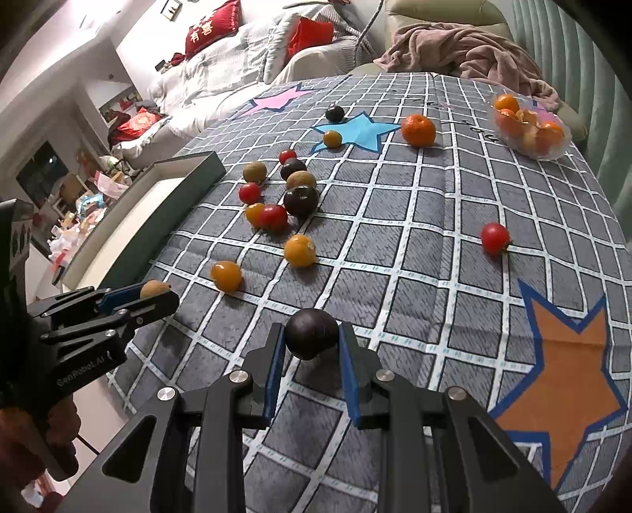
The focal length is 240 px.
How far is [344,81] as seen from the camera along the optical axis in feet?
1.476

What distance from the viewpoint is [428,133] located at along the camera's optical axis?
202 mm

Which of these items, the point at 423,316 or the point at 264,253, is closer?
the point at 423,316

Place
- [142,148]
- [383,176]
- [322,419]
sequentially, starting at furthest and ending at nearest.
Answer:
[142,148] → [383,176] → [322,419]

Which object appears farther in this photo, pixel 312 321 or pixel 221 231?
pixel 221 231

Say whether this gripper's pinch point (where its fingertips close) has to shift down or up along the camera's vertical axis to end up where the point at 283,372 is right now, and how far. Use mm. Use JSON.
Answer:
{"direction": "down", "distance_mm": 24}

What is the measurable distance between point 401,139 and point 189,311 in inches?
11.12

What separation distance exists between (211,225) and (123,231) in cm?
21.3

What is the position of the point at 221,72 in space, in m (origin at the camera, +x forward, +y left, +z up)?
(1.394, 0.729, 1.620)

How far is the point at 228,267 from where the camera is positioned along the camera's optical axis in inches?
6.64

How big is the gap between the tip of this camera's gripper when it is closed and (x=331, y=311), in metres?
0.023

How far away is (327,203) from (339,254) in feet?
0.188

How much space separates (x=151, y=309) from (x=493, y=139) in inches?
15.46

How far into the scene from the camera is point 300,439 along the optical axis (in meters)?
0.107

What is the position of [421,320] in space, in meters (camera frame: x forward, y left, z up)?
(0.127, -0.064, -0.029)

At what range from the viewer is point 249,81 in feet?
4.392

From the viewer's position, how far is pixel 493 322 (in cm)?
11.1

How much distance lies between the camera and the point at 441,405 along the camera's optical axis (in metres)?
0.061

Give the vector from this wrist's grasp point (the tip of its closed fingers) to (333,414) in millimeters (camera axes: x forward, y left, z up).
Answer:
(-17, -11, -40)

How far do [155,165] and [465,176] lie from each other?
49.5 centimetres

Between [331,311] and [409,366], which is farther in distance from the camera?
[331,311]

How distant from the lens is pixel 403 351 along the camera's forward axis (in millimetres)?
120

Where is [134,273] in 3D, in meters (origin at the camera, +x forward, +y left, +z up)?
(0.220, 0.196, -0.005)

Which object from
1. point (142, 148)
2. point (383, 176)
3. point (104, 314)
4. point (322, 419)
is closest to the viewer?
point (322, 419)

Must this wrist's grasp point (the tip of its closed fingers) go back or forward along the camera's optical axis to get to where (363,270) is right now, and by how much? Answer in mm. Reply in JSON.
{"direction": "forward", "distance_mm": 27}

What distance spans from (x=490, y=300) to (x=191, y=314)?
0.702 feet

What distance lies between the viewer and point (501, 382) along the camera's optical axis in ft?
0.299
